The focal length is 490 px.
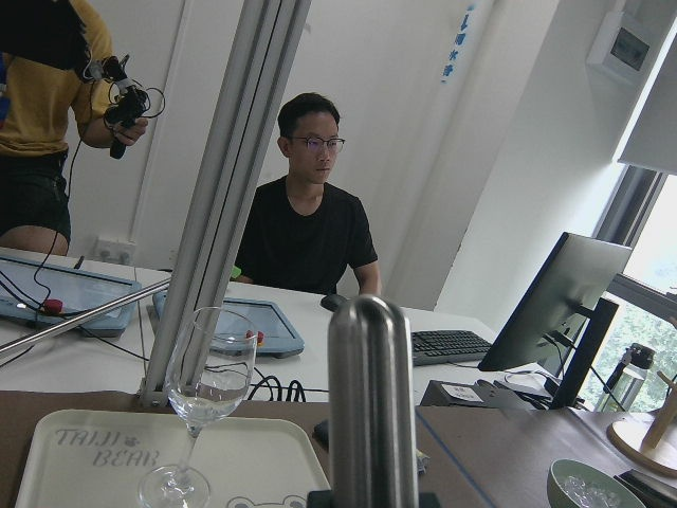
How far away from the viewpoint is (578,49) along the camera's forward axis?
223.1cm

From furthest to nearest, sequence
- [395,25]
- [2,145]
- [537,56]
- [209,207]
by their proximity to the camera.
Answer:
[395,25], [537,56], [2,145], [209,207]

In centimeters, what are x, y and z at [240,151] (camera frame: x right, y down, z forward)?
(-10.7, -11.4, 53.4)

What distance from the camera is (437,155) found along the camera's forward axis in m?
2.56

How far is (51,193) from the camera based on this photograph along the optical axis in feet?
4.36

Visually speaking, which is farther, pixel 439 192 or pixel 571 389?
pixel 439 192

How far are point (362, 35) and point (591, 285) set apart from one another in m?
1.88

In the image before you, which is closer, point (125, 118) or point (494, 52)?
point (125, 118)

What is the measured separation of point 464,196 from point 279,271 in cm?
120.8

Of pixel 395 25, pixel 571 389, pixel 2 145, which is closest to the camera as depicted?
pixel 571 389

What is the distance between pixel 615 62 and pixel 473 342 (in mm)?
1652

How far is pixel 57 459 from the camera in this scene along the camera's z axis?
488 millimetres

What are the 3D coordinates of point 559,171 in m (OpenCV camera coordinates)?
(1.106, -0.427, 2.474)

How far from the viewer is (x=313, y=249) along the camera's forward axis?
1578 millimetres

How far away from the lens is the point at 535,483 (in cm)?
73.4

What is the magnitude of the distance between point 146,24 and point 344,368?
2418 mm

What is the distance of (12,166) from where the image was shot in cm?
136.3

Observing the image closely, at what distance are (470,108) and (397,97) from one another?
1.476 ft

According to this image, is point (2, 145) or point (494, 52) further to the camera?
point (494, 52)

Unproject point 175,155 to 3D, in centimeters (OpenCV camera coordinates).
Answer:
(-78.8, -48.9, 236.4)

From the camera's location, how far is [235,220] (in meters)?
0.56

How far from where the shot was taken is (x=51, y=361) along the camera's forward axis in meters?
0.80

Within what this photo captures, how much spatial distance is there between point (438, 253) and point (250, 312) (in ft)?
4.99
